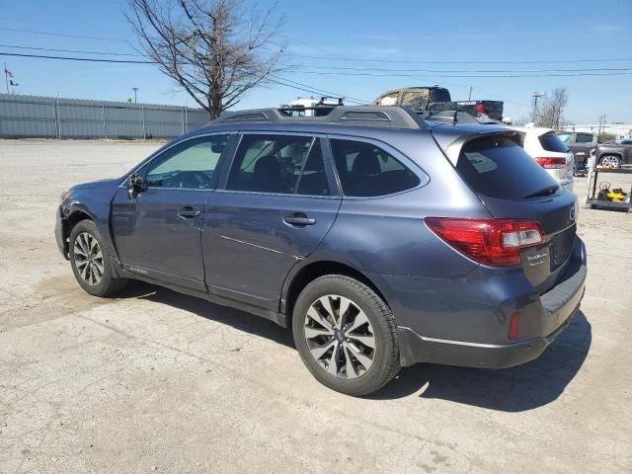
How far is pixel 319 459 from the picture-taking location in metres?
2.75

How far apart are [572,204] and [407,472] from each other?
211 centimetres

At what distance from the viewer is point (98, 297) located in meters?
5.15

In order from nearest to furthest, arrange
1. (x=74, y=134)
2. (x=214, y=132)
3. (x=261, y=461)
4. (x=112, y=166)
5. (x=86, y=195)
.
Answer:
(x=261, y=461) < (x=214, y=132) < (x=86, y=195) < (x=112, y=166) < (x=74, y=134)

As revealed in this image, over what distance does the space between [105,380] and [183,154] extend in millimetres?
1951

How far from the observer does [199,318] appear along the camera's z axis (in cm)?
464

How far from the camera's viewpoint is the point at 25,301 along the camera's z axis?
4977 millimetres

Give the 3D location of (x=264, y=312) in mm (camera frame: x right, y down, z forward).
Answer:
(-374, 544, 3770)

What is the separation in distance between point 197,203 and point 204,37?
14127mm

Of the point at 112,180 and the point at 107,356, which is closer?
the point at 107,356

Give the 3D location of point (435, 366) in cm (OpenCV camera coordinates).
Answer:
(88, 95, 382)

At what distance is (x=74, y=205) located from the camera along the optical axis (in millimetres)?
5062

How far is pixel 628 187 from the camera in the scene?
16641 mm

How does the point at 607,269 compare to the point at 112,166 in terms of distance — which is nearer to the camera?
the point at 607,269

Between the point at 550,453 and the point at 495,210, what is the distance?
1.34m

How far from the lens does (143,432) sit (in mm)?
2959

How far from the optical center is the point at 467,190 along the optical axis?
2926 mm

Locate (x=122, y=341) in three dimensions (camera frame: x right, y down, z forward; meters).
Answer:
(-1.53, 0.82, 4.14)

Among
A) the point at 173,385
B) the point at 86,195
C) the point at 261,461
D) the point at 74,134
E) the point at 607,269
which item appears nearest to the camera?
the point at 261,461

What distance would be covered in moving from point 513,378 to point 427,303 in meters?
1.23

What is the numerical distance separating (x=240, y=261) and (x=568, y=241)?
7.41 feet

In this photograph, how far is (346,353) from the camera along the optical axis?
331 centimetres

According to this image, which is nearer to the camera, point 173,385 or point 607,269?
point 173,385
